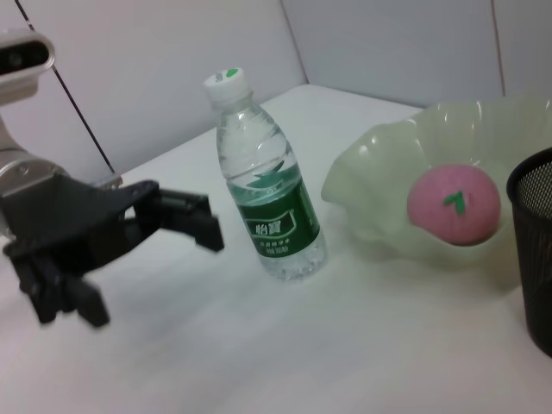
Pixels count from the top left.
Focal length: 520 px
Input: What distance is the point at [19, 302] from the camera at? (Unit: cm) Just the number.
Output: 57.4
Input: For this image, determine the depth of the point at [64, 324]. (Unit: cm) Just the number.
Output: 50.8
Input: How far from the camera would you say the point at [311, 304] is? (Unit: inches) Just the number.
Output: 16.3
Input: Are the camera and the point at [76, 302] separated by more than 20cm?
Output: Yes.
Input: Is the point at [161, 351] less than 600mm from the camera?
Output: Yes.
